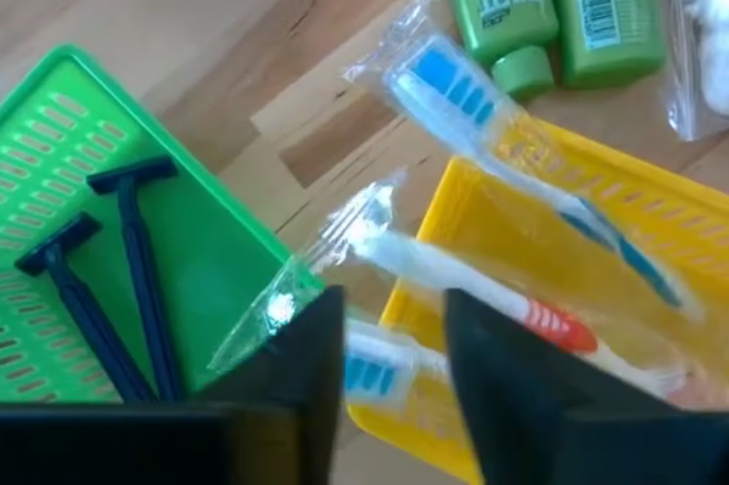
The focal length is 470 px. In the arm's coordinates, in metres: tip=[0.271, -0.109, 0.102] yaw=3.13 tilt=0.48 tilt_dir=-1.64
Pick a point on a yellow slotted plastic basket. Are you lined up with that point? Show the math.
Yellow slotted plastic basket: pixel (690, 197)
Going straight down, the gripper lands at: (366, 303)
Offset right in the picture: about 0.107 m
Offset up in the picture: about 0.035 m
Picture right, in the arm's axes = (cos(yaw), sin(yaw)) = (cos(3.13), sin(3.13)) = (-1.000, 0.012)
Picture up, in the arm's axes = (-sin(yaw), cos(yaw)) = (-0.012, -1.000)
Move = offset right * picture right + offset up * picture up = 0.107 * (-1.000, 0.012) + 0.035 * (-0.012, -1.000) = (-0.107, -0.034) m
Goal = tip + move = (0.271, -0.109) + (-0.107, -0.034) = (0.164, -0.143) m
Length of the move = sqrt((-0.107)^2 + (-0.034)^2) = 0.112 m
Lined up (within 0.02 m)? 0.112 >= 0.02, so no
